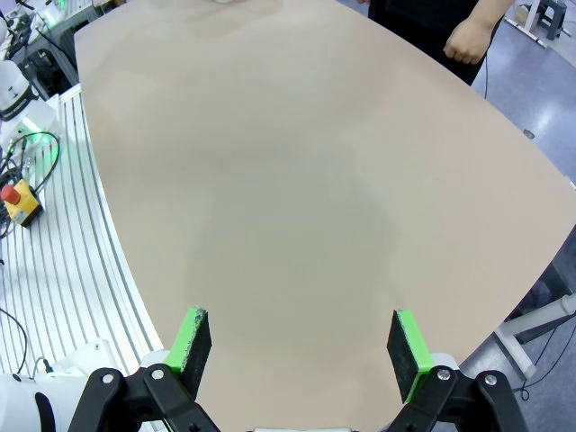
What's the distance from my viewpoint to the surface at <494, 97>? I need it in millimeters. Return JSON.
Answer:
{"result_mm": 1667}
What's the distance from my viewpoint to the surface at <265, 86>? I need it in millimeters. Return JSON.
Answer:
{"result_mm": 494}
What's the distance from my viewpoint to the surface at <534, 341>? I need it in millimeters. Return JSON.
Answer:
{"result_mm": 1028}
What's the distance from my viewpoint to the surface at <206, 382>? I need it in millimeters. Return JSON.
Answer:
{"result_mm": 306}
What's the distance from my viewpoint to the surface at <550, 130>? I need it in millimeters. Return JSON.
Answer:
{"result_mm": 1520}
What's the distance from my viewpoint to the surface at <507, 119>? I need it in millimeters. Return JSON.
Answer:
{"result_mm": 434}
